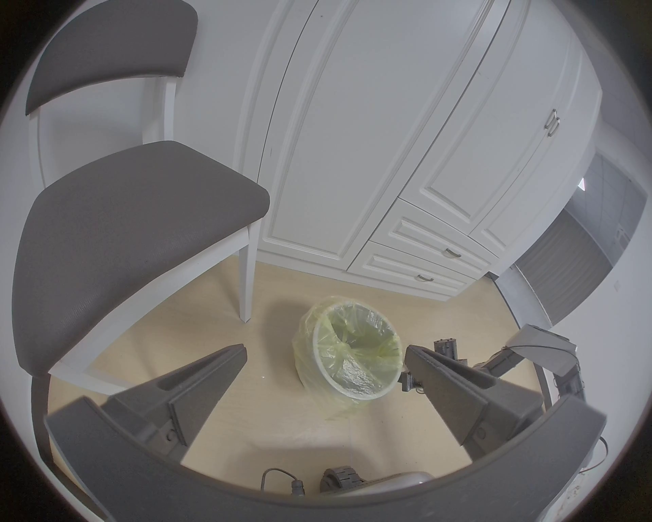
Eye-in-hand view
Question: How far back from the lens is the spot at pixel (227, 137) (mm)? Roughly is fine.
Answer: 350 mm

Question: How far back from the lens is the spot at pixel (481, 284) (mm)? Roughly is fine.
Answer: 1569 mm

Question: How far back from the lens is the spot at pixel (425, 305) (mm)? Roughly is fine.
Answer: 926 mm

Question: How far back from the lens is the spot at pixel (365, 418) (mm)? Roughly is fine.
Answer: 436 mm

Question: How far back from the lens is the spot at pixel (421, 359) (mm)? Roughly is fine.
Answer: 70 mm

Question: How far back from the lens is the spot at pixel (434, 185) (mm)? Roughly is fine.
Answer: 459 mm

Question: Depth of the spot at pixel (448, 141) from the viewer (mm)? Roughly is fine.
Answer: 358 mm

